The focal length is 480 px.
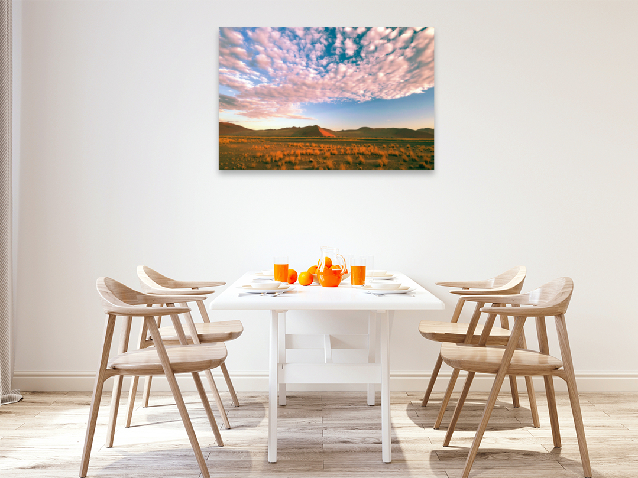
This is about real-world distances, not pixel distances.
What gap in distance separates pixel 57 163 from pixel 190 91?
95 centimetres

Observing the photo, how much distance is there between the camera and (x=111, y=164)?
10.0ft

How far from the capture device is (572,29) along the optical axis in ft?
10.0

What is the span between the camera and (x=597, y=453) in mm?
2186

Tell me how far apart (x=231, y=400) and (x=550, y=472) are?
173 centimetres

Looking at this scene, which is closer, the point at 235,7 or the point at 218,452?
the point at 218,452

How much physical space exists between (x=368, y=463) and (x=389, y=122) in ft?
6.51

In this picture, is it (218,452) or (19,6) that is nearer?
(218,452)

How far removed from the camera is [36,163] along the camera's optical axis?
3.03 metres

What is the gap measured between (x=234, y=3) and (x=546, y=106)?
2.08 m

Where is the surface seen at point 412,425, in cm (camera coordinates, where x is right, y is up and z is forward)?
(48, -96, 250)

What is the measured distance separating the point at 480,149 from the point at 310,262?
1.29m

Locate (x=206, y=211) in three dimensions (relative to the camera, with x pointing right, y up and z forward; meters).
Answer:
(-0.72, 0.17, 3.08)

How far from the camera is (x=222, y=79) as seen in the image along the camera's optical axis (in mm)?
3043

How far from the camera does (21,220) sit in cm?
303

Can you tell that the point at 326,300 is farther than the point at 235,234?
No

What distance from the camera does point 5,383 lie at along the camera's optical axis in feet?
9.25

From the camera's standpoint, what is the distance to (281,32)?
3.05 metres

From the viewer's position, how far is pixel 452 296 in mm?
3100

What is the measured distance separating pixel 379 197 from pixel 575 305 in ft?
4.66

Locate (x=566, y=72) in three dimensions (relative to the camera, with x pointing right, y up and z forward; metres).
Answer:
(1.56, 1.05, 3.06)
